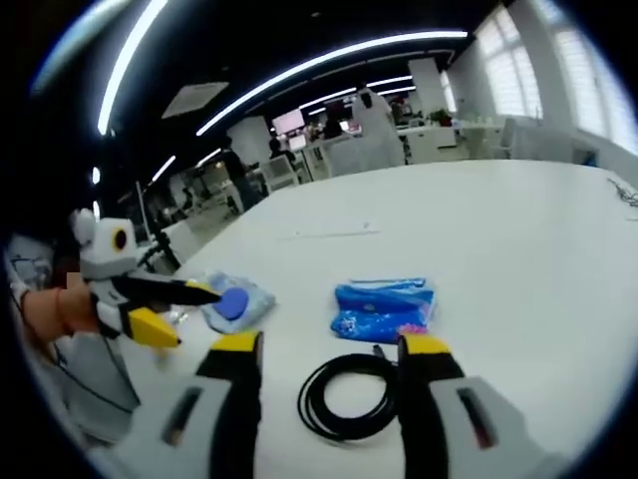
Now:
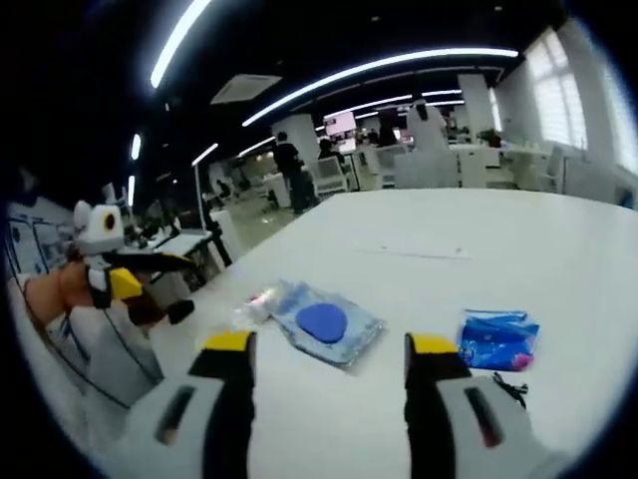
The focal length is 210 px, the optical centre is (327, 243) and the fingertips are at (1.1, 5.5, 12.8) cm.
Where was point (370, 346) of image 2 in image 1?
[260, 319]
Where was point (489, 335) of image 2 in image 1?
[370, 305]
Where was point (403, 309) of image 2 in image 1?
[295, 286]
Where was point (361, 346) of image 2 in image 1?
[251, 319]
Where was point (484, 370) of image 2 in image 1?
[364, 343]
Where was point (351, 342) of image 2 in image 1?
[245, 317]
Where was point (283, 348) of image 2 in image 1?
[202, 329]
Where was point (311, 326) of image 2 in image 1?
[222, 308]
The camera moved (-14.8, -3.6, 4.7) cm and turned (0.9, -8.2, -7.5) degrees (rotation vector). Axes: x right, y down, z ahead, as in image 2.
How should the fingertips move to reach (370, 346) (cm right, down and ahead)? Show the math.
Same point in image 1: (260, 319)
Lens distortion: too large to triangulate
Estimated depth ≈ 29.7 cm
Right of the camera ≈ 6.7 cm
Down from the camera ≈ 16.2 cm
From the fingertips = (right, down, depth) - fingertips = (6.7, 16.2, 29.7) - (1.1, 5.5, 12.8) = (5.6, 10.7, 16.9) cm
Is that point where the fingertips would close? no
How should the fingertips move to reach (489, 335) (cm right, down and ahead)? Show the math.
Same point in image 1: (370, 305)
Lens distortion: too large to triangulate
Estimated depth ≈ 21.0 cm
Right of the camera ≈ 23.1 cm
Down from the camera ≈ 13.1 cm
From the fingertips = (right, down, depth) - fingertips = (23.1, 13.1, 21.0) - (1.1, 5.5, 12.8) = (22.0, 7.6, 8.2) cm
Is that point where the fingertips would close? no
